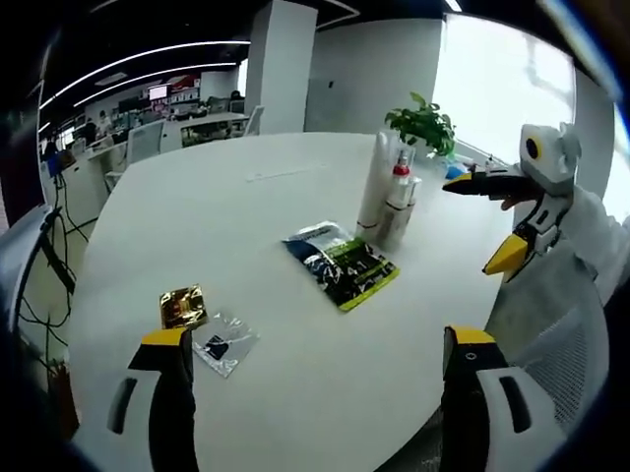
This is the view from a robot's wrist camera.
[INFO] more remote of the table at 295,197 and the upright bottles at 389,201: the table
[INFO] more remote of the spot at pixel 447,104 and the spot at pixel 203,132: the spot at pixel 203,132
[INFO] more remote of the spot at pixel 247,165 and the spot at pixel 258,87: the spot at pixel 258,87
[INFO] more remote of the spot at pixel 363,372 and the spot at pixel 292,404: the spot at pixel 363,372
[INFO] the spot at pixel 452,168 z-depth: 770mm
